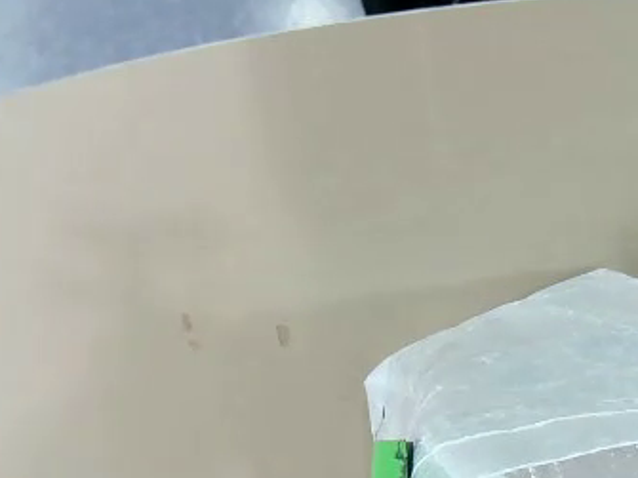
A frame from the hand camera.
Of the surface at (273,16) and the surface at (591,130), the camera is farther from the surface at (273,16).
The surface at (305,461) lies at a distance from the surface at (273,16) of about 1.179 m.
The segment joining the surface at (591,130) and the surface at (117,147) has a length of 0.310 m.
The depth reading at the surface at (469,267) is 0.424 m.
